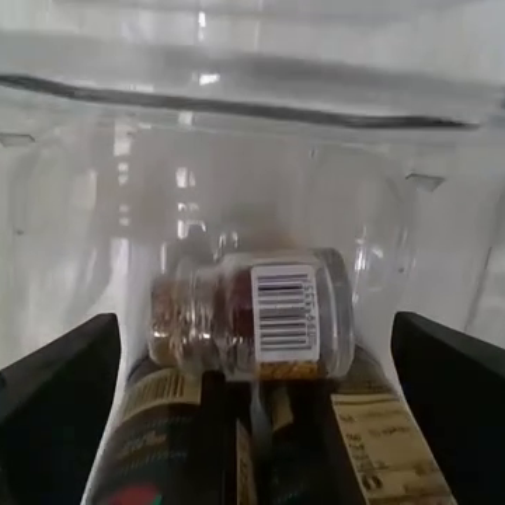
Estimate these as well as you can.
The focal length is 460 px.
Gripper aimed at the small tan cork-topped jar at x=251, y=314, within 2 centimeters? Yes
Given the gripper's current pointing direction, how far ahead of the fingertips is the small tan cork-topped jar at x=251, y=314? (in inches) 1.0 inches
